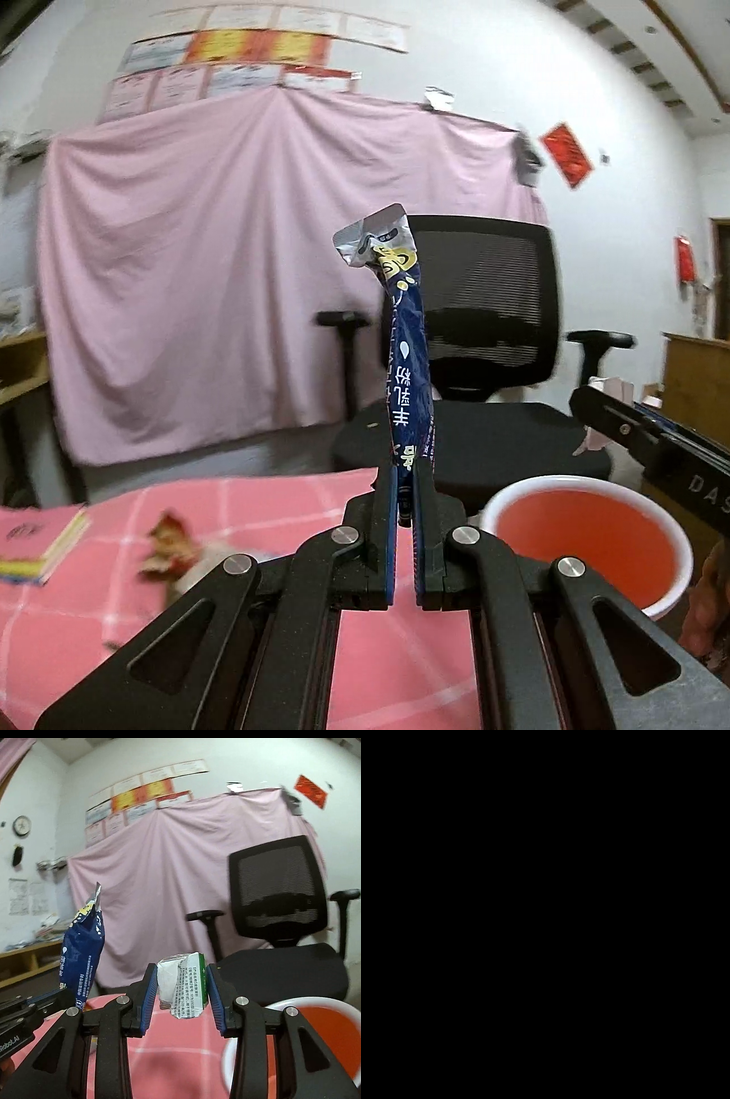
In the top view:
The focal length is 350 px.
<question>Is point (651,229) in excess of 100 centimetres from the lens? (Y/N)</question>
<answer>Y</answer>
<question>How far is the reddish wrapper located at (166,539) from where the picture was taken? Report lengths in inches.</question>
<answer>8.8 inches</answer>
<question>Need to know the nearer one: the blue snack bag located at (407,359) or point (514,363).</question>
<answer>The blue snack bag located at (407,359)</answer>
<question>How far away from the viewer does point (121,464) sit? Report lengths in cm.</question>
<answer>91.4 centimetres</answer>
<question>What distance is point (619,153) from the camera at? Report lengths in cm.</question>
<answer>145.3 centimetres</answer>
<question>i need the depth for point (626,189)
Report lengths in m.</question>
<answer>1.503 metres</answer>
